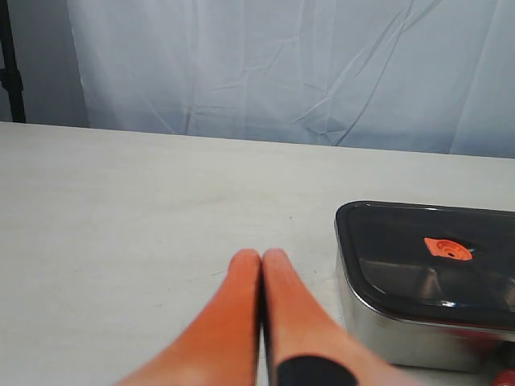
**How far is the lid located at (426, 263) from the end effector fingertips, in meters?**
0.246

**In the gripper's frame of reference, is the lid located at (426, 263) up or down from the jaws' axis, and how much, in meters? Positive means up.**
-0.108

